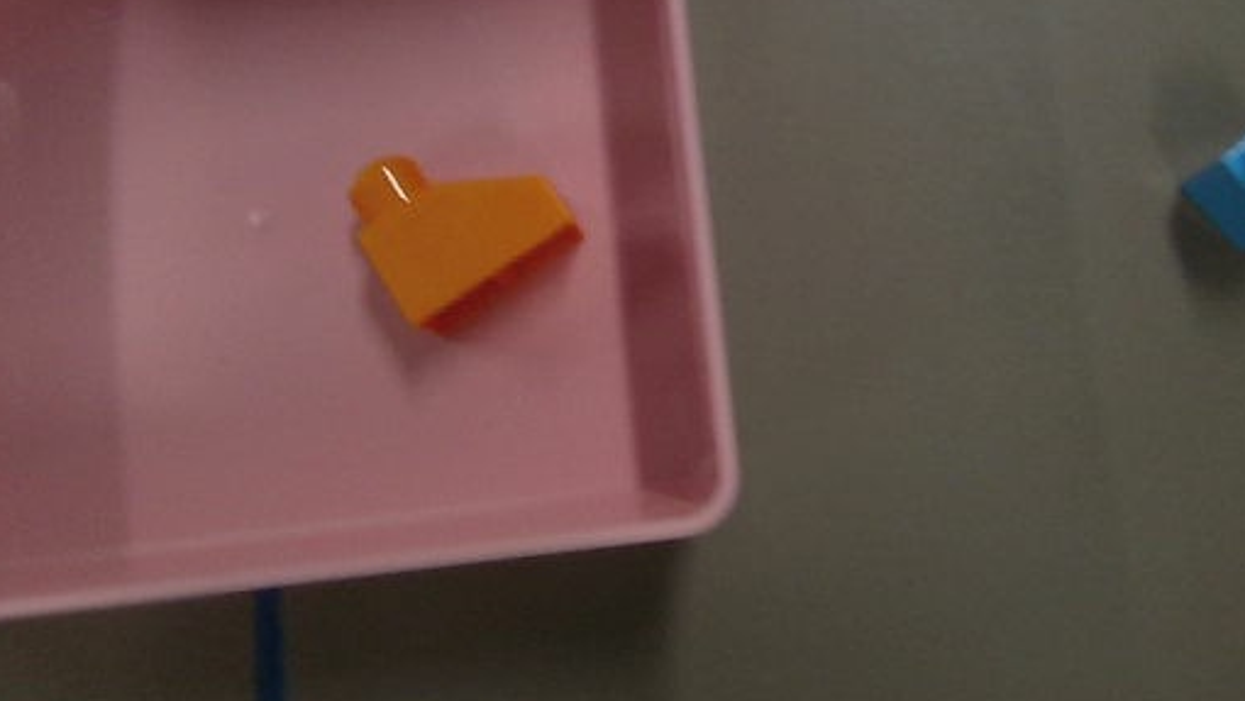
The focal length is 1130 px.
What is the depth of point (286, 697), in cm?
38.2
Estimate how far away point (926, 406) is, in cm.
38.9
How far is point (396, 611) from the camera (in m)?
0.39
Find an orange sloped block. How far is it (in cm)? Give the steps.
Position in the image: (445, 245)
Opposite edges: (377, 270), (507, 179)
Size in the image = √((507 - 377)² + (270 - 179)²) = 159 px
Actual size ≈ 5.2 cm
Distance from the camera = focal length · actual size / size in the image = 1130 · 5.2 / 159 = 37.0 cm
